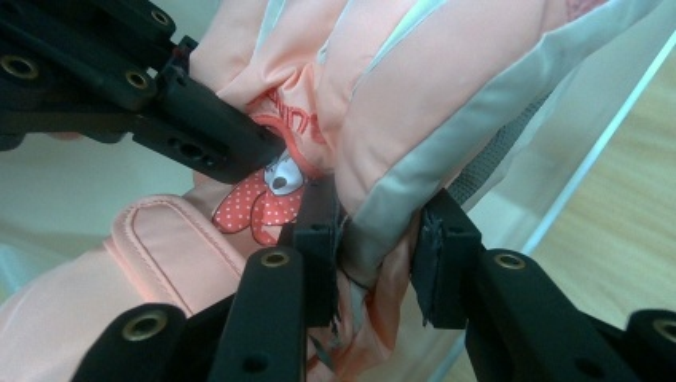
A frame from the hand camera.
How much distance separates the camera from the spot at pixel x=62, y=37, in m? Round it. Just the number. 0.07
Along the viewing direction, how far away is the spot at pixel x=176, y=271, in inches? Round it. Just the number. 3
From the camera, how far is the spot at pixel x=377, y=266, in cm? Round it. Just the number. 9
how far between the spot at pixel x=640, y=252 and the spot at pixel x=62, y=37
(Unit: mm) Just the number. 293
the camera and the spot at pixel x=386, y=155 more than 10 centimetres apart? No.
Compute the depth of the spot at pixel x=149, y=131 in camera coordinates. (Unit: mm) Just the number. 86
